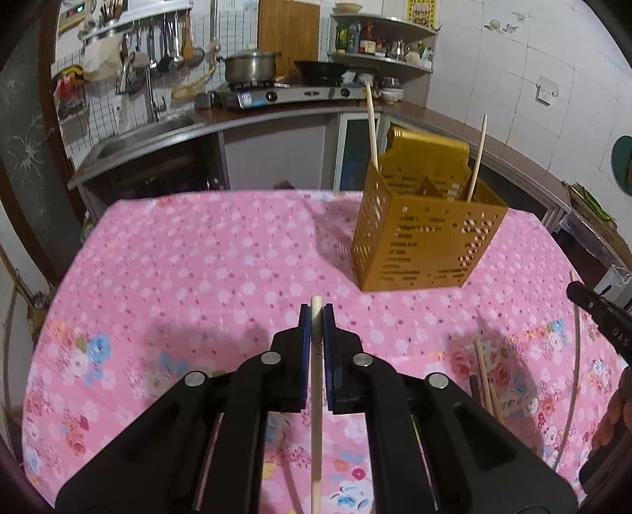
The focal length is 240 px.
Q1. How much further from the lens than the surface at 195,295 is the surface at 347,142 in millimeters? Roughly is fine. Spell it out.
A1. Nine hundred fifty-eight millimetres

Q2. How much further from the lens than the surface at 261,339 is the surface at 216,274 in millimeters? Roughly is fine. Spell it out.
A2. Fifty-two millimetres

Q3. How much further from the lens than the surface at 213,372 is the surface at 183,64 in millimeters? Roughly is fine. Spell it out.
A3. Six hundred seven millimetres

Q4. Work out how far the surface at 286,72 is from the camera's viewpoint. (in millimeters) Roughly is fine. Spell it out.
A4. One thousand two hundred twenty-five millimetres

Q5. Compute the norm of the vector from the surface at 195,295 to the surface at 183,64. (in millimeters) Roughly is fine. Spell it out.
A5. One thousand two hundred thirty-five millimetres

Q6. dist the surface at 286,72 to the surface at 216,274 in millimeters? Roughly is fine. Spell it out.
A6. One thousand four hundred ninety-five millimetres

